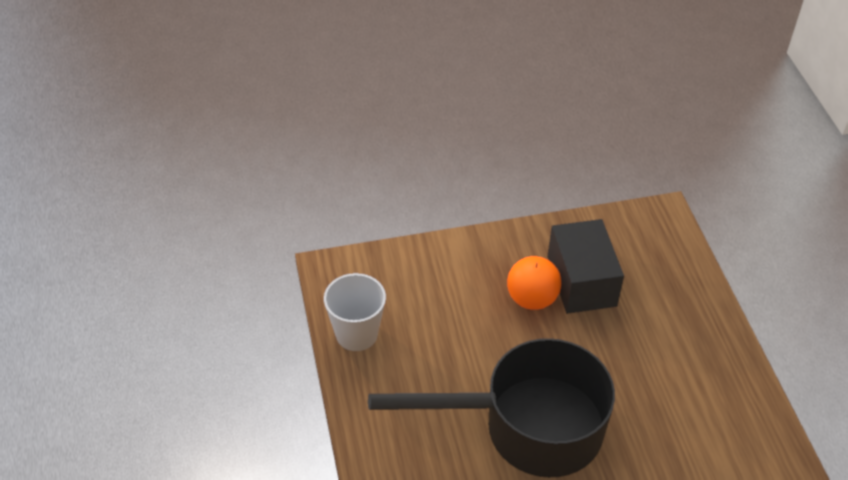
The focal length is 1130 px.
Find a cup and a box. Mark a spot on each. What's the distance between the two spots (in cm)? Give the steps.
Cup: at (355, 305), depth ≈ 170.7 cm
Box: at (585, 266), depth ≈ 170.1 cm
Offset across the image ≈ 35.2 cm
Depth offset = 170.7 − 170.1 = 0.6 cm
Distance = √(offset across the image² + depth offset²) = √(35.2² + 0.6²) = 35.2 cm
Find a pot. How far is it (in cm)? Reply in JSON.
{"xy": [536, 404], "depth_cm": 162.4}
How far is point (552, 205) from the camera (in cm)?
277.3
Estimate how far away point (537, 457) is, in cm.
151.3
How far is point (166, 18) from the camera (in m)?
3.241
